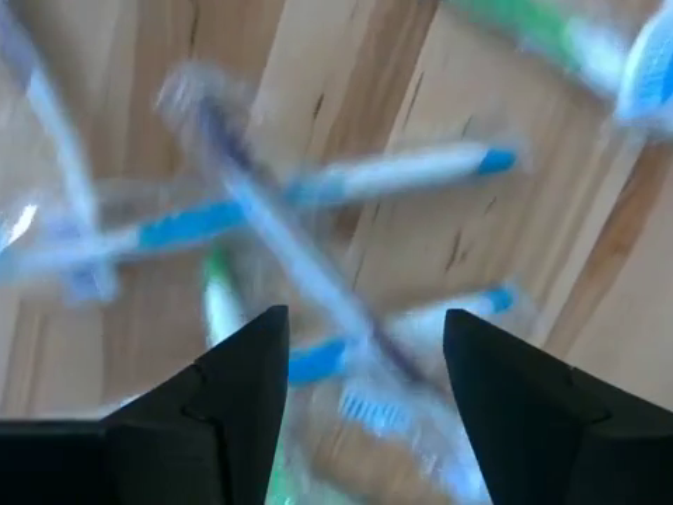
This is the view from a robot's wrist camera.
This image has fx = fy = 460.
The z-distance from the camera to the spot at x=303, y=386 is 16.2 cm.
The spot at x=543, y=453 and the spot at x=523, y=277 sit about 10.6 cm from each other.
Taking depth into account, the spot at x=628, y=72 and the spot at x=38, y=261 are 18.0 cm apart.
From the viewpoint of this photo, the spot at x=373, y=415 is 16.9 cm away.
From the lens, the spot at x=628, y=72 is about 13.5 cm away.
